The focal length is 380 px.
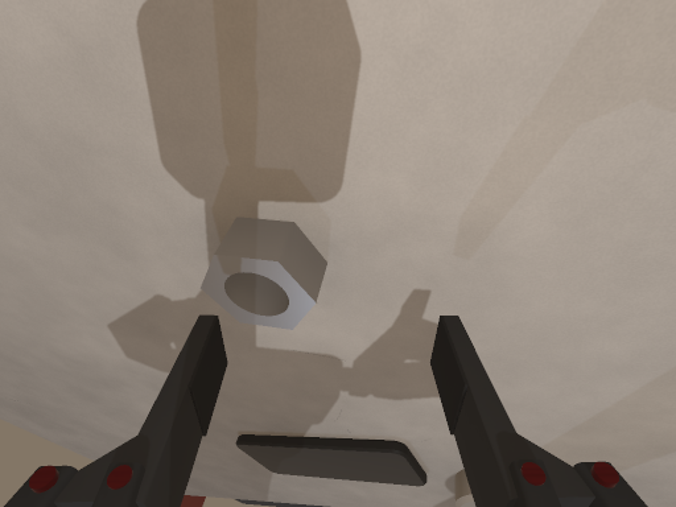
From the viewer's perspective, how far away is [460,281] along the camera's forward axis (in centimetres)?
14.1

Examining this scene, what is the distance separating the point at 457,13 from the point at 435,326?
0.117 meters

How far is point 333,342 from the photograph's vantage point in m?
0.187

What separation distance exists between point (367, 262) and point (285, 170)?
46 millimetres

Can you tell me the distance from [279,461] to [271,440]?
0.037m

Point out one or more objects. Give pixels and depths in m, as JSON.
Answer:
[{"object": "nut", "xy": [271, 259], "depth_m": 0.122}, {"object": "phone", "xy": [336, 458], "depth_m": 0.285}]

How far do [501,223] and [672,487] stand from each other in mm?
242

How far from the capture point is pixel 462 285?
14.2 cm

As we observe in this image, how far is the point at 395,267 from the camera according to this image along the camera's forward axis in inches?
5.59

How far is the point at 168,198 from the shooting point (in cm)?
13.9

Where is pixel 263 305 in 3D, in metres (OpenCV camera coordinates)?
(-0.029, 0.021, 0.148)

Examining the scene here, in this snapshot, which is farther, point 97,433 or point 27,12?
point 97,433

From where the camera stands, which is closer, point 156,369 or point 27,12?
point 27,12

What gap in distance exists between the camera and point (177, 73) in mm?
105

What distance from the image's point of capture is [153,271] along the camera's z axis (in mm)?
174

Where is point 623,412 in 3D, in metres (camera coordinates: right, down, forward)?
(0.138, 0.077, 0.182)

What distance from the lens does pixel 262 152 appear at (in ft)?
0.386

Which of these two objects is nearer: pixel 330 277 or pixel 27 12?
pixel 27 12
